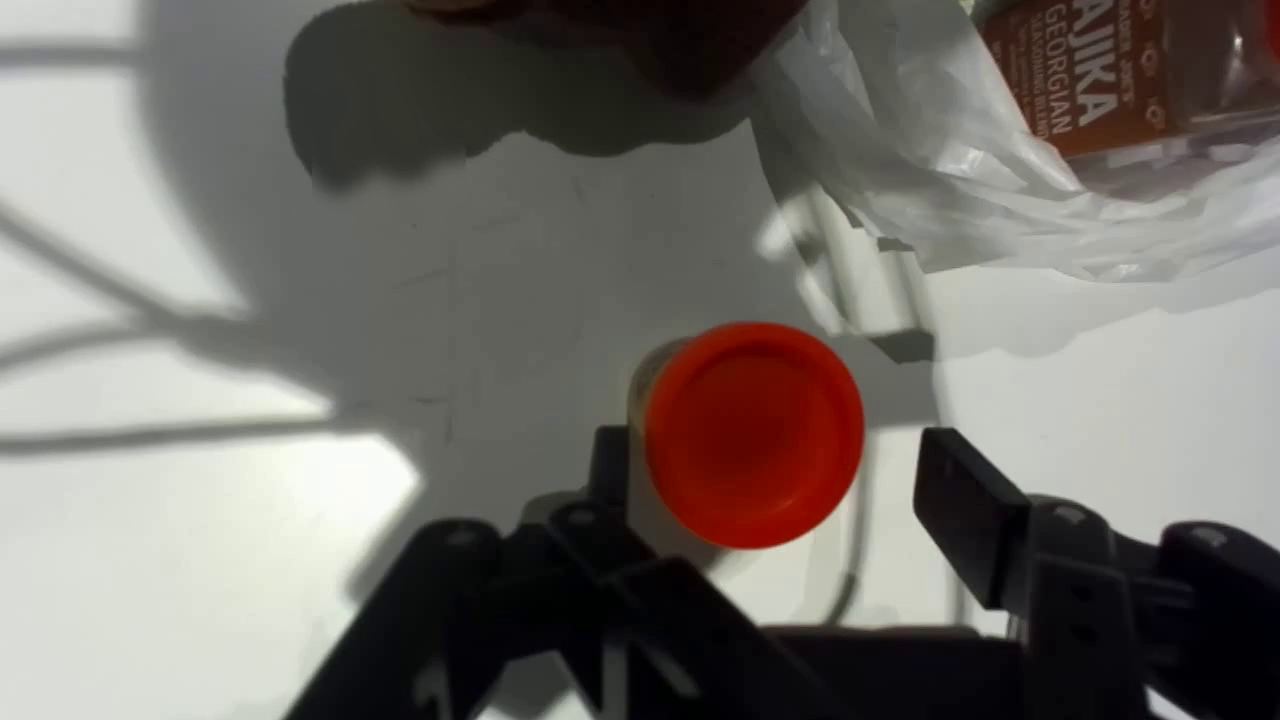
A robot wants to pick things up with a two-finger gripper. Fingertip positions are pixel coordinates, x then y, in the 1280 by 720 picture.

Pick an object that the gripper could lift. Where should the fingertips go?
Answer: [[648, 537], [786, 288]]

